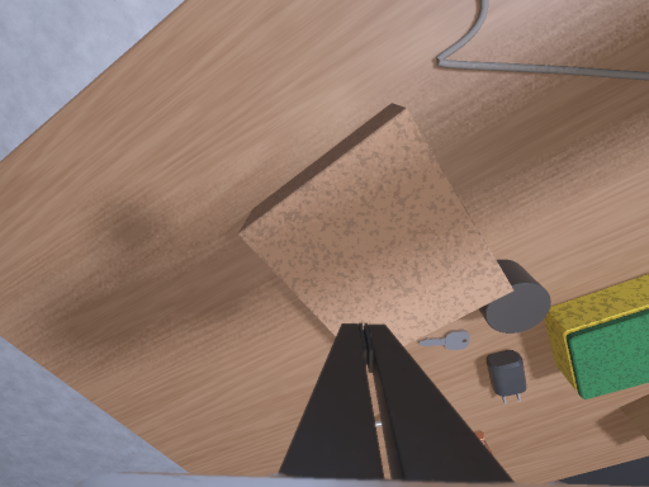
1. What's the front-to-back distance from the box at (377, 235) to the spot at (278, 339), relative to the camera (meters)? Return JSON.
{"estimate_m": 0.096}
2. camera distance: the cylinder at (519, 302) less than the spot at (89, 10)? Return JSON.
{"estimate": true}
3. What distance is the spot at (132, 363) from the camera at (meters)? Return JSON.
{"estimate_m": 0.299}
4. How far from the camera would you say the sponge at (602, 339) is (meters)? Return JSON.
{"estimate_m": 0.229}
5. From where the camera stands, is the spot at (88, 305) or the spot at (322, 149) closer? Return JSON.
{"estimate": "spot at (322, 149)"}
